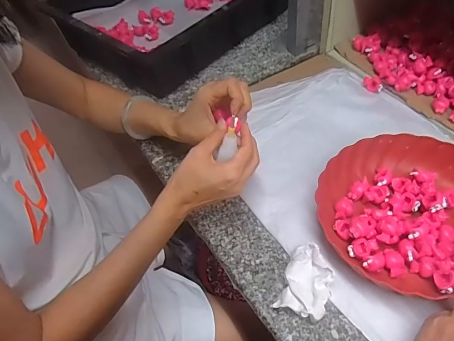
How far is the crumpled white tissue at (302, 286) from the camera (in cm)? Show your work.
Edges: (317, 245), (296, 313)
Physical size ≈ 8.7 cm
Size in pixels = √((317 - 296)² + (313 - 245)²) = 71 px
Focal length ≈ 350 px
Distance from the camera = focal length × physical size / size in pixels = 350 × 8.7 / 71 = 42.9 cm
